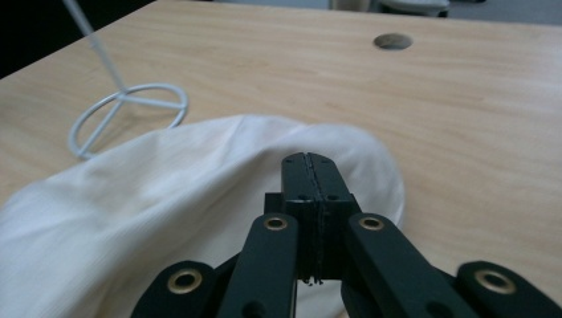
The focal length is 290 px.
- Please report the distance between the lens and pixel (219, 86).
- Approximately 36.3 cm
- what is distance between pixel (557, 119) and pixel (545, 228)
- Approximately 12.2 cm
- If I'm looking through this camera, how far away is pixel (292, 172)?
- Approximately 10.0 cm
